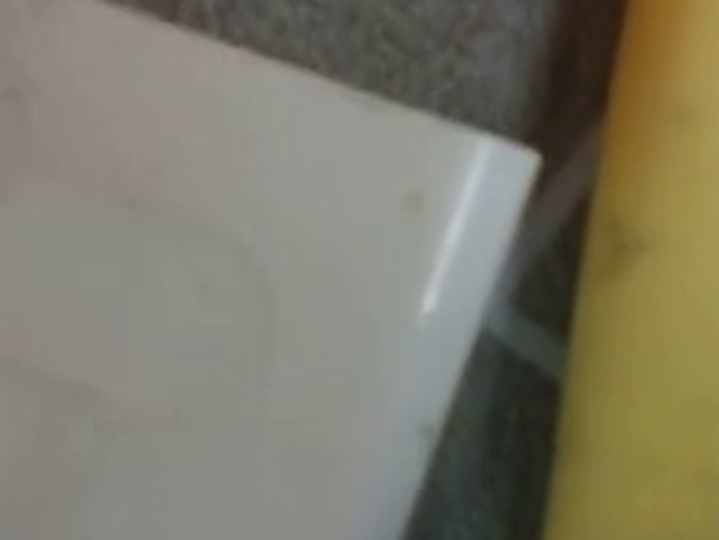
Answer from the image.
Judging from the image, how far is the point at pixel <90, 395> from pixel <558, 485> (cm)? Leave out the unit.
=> 4.3
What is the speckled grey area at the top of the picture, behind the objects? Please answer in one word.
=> Surface
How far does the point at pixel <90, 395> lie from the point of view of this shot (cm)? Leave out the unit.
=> 10.3
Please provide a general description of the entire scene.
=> A pale, smooth object with a straight-edged corner occupies the left side of the image, and a yellow object with dark smudges runs along the right side. Behind them is a grey, speckled surface with some lighter bands visible in the gap. The image is blurry and appears to have been taken at close range.
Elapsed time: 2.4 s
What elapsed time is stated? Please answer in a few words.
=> 2.4 seconds
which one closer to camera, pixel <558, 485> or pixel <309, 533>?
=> pixel <309, 533>
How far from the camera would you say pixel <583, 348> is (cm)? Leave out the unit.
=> 12.8
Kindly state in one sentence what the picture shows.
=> The picture shows a blurry close view of a smooth, whitish object with a corner beside a smudged yellow object, against a grey background.
